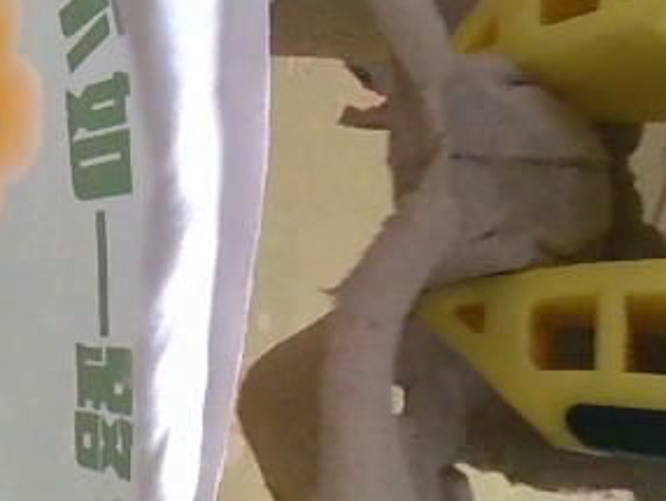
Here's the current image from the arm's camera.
Seen from the camera, the spot at pixel <182, 471> lies at a depth of 0.079 m.
Taking depth into account, the spot at pixel <653, 71> and the carrier seen at <438, 236> are 0.047 m apart.
The carrier seen at <438, 236> has a depth from the camera of 0.126 m.
